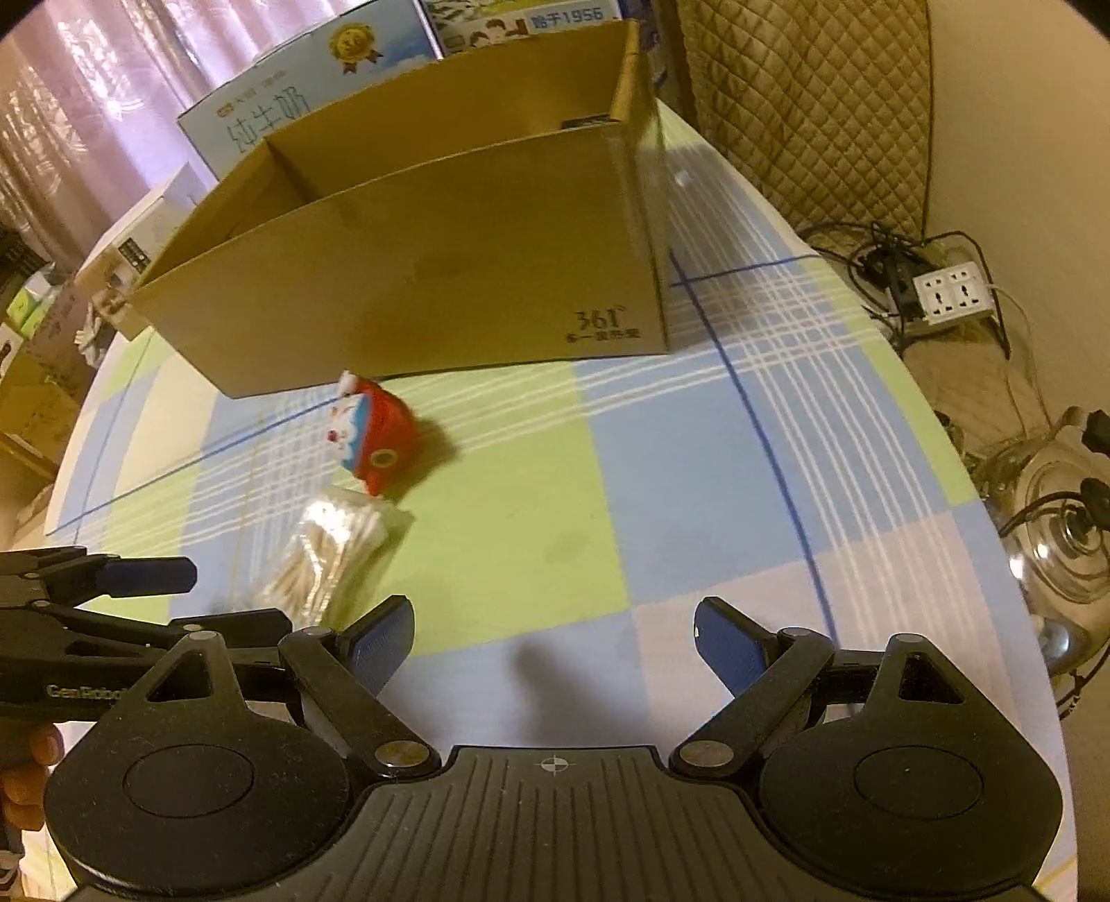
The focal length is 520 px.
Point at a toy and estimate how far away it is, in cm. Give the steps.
Pixel: (372, 427)
Opposite edges: (342, 453), (398, 397)
Span in pixels = √((398 - 342)² + (453 - 397)²) = 79 px
Physical span ≈ 3.8 cm
Distance from the camera = focal length · physical span / span in pixels = 520 · 3.8 / 79 = 25.0 cm
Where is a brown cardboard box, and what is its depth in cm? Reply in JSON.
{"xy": [468, 211], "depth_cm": 18.9}
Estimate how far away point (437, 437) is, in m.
0.27
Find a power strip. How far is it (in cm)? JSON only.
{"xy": [954, 293], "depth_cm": 50.4}
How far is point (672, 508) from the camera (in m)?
0.22
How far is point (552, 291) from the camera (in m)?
0.23
